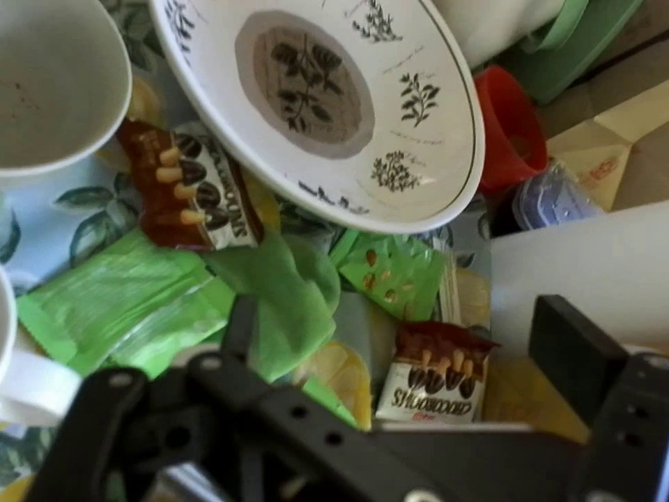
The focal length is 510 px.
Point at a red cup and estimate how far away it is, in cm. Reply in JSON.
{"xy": [515, 161], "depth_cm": 50.6}
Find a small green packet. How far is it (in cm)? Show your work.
Pixel: (391, 265)
Edge pixels: (339, 240), (436, 295)
Size in pixels = √((436 - 339)² + (295 - 240)²) = 112 px
Physical size ≈ 9.3 cm
Distance = focal length · physical size / size in pixels = 510 · 9.3 / 112 = 42.3 cm
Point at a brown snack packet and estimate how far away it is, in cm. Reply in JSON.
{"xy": [431, 392], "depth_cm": 39.3}
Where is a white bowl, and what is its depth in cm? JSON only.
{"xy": [26, 67], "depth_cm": 30.9}
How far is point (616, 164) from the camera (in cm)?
65.3
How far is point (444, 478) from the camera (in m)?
0.082
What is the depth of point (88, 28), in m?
0.299
